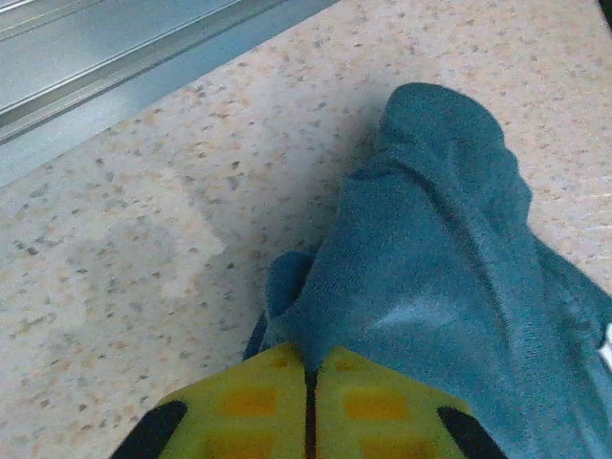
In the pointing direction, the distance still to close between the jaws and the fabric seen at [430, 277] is 53 millimeters.
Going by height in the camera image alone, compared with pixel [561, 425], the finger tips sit higher.
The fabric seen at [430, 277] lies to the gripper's right.
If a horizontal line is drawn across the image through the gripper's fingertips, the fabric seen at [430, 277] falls above it.
